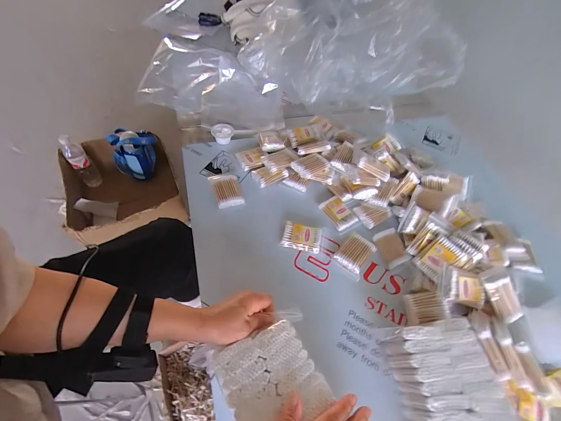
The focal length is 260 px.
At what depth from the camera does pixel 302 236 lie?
1.689 ft

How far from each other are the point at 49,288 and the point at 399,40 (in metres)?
0.794

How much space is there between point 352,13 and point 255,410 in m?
0.857

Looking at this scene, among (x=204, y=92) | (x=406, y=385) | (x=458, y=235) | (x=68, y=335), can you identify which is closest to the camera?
(x=68, y=335)

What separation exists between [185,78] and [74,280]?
2.314ft

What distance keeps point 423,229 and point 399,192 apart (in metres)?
0.100

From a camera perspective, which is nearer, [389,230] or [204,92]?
[389,230]

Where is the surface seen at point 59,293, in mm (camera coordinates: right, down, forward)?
(-238, 89, 285)

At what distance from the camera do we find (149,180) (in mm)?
1095

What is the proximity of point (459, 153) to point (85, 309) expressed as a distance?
91.2 cm

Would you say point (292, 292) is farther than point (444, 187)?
No

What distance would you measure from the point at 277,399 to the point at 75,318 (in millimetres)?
249

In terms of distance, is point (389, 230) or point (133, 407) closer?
point (389, 230)

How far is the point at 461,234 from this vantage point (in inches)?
19.98

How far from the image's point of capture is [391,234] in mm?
541

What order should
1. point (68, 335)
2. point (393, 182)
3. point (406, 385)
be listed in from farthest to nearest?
1. point (393, 182)
2. point (406, 385)
3. point (68, 335)

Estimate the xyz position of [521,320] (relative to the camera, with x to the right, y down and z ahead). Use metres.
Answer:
(0.413, 0.188, 0.454)

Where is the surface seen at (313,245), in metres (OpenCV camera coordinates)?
(0.064, 0.067, 0.512)

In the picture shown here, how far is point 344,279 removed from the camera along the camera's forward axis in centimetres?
49.4

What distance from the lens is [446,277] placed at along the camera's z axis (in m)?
0.467

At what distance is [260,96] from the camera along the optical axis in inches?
30.96

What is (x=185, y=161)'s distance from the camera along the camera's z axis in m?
0.624

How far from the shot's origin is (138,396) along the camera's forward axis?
70.0 centimetres
